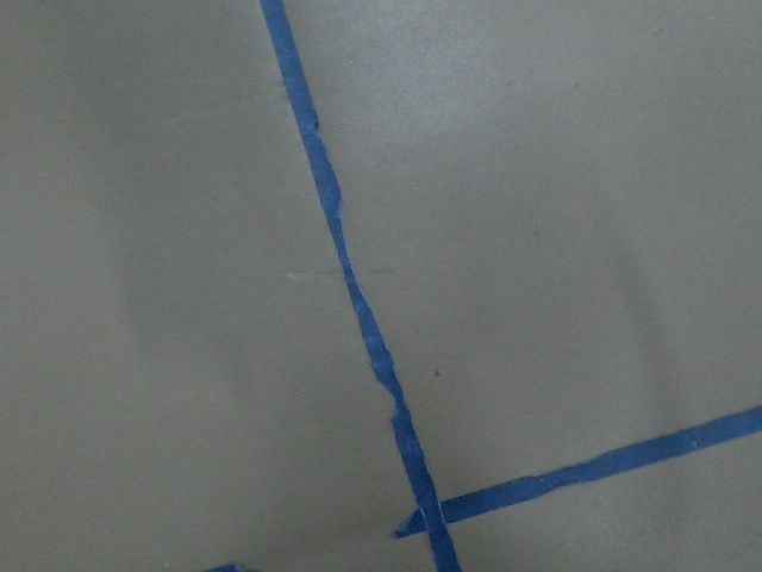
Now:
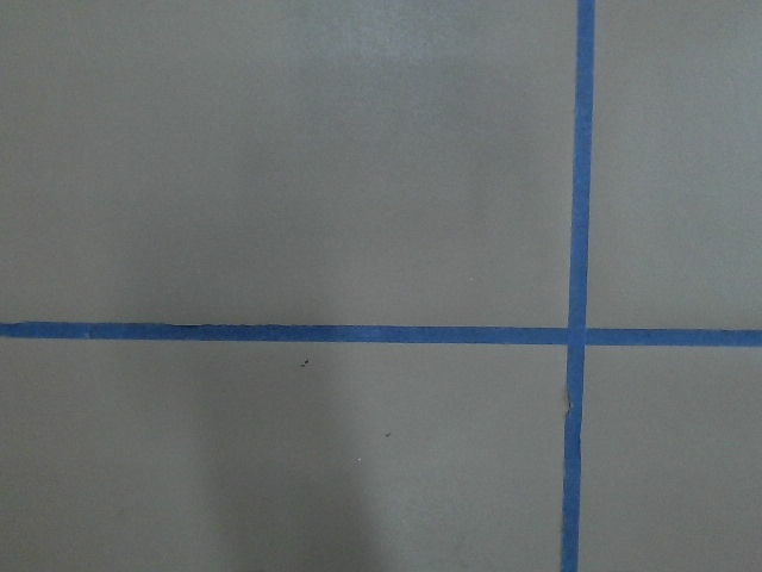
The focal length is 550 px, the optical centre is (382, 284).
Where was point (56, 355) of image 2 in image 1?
[655, 484]
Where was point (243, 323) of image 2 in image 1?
out of view
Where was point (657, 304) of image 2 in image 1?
out of view
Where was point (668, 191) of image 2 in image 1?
out of view
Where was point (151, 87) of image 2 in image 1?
[660, 91]
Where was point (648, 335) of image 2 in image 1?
out of view
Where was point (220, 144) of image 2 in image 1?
out of view
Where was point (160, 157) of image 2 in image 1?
[704, 175]
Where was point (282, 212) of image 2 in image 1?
out of view
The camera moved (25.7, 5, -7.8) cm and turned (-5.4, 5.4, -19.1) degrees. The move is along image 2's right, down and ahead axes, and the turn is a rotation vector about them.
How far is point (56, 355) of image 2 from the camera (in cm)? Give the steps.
In image 1: (655, 484)
Lens distortion: small
With the camera's turn undone = (655, 484) rotated by (5.4, -5.4, 19.1) degrees = (520, 486)
Shift in x = 520 - 56 = 464 px
Pixels from centre = 520 - 382 = 138 px
Depth = (focal length · move right - pixels from centre · move ahead) / shift = (550 · 25.7 - 138 · (-7.8)) / 464 = (14135 - (-1076.4)) / 464 = 15211.4 / 464 = 32.8 cm
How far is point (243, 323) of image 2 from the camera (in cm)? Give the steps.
In image 1: out of view, so can't triangulate
Estimated depth ≈ 32.6 cm
